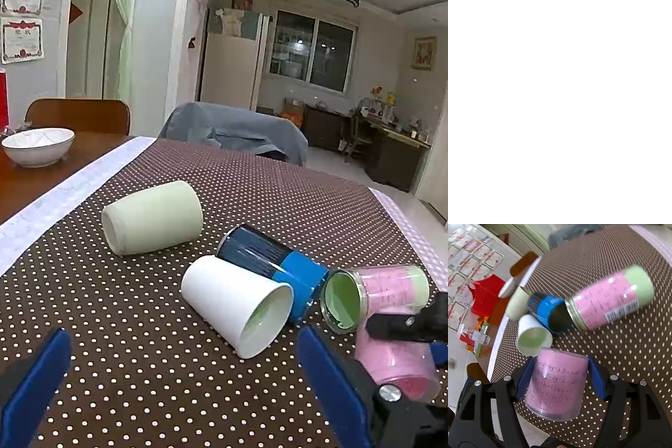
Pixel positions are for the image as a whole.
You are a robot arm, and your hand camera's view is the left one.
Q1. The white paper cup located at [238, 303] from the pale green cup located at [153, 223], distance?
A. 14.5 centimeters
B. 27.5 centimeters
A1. A.

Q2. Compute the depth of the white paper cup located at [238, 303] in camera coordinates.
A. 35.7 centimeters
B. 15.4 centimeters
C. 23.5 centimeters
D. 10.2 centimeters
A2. C.

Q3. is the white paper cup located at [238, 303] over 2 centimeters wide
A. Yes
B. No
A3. A.

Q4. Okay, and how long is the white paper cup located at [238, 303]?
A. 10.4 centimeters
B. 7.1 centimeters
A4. A.

